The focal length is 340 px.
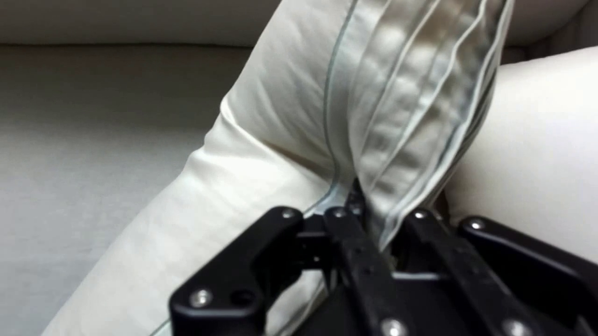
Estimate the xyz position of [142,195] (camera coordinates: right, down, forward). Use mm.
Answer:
(-210, 36, 453)

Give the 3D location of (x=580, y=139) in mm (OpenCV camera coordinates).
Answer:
(229, -24, 283)

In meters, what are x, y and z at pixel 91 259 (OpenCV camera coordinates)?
(-0.270, 0.117, 0.440)

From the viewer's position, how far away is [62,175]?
463 millimetres

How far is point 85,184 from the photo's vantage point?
0.459m

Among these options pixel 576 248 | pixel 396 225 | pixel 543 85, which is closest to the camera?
pixel 396 225

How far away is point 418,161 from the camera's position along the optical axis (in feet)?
0.442

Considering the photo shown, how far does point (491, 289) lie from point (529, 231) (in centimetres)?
25.8

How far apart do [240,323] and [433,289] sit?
0.051 m

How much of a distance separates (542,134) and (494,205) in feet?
0.240

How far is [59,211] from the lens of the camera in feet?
1.485

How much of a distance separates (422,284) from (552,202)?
0.850 feet

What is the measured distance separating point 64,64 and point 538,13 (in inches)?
25.33

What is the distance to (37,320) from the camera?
42.7 cm

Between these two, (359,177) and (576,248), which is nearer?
(359,177)

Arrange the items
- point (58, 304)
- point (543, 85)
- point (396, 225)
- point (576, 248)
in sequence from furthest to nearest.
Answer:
point (58, 304) → point (543, 85) → point (576, 248) → point (396, 225)

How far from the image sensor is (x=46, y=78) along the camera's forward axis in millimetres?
497

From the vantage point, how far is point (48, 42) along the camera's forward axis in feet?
1.633

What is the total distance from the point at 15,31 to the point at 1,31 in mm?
20

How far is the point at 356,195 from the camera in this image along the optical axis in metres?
0.145

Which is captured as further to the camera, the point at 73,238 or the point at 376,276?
the point at 73,238

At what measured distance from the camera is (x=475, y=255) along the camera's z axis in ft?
0.317

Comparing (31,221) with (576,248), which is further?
(31,221)
